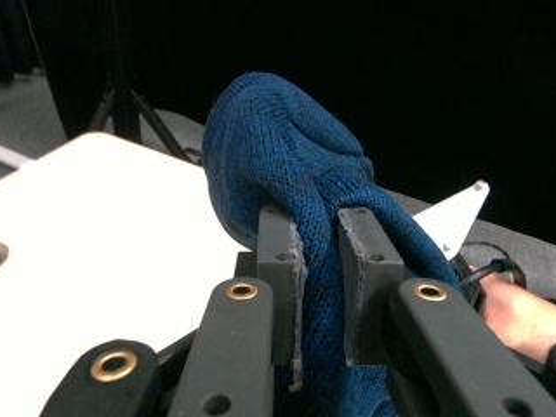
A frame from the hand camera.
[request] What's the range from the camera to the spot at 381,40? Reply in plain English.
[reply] The spot at 381,40 sits about 107.4 cm away.
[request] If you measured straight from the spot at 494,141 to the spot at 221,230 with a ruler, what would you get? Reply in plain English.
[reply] That's roughly 99.8 cm.
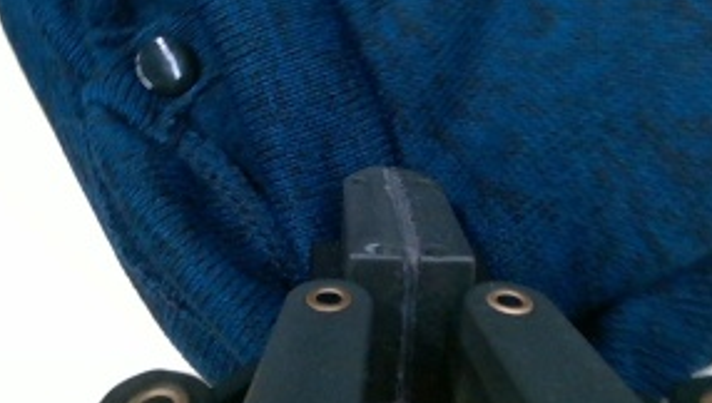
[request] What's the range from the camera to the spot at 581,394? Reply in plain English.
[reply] The spot at 581,394 sits about 5.5 cm away.
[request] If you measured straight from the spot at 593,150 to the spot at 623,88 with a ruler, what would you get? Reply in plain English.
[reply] That's roughly 2.2 cm.
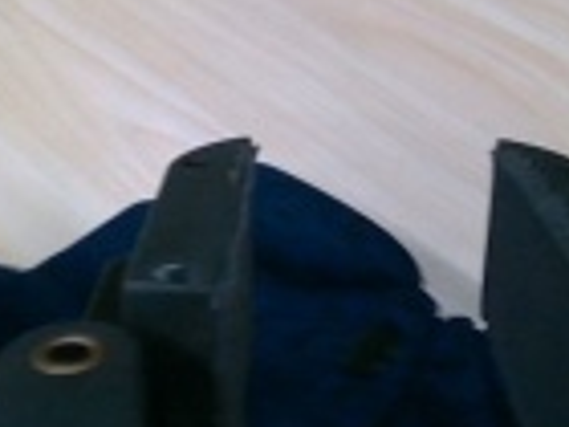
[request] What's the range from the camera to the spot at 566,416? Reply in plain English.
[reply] The spot at 566,416 sits about 7.8 cm away.
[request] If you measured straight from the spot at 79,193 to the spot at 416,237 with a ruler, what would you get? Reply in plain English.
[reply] That's roughly 9.3 cm.
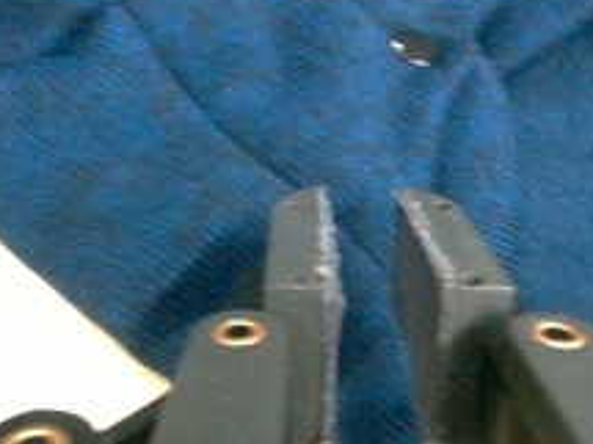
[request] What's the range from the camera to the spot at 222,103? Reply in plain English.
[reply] The spot at 222,103 sits about 12.7 cm away.
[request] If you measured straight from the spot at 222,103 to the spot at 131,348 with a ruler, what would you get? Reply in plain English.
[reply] That's roughly 5.4 cm.
